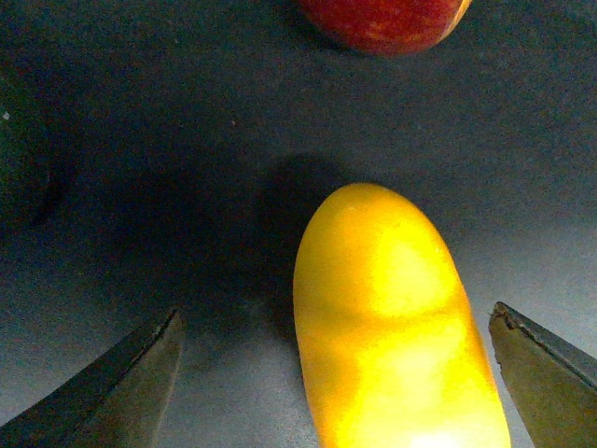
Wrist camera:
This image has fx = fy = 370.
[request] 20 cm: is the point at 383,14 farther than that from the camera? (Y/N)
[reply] N
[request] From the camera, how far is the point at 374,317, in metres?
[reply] Roughly 0.098 m.
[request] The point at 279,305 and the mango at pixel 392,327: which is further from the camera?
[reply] The point at 279,305.
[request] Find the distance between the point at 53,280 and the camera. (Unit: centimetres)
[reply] Close to 15.4 cm.
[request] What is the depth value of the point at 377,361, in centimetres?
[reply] Its depth is about 9.6 cm.
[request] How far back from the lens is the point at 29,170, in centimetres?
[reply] Approximately 13.3 cm.
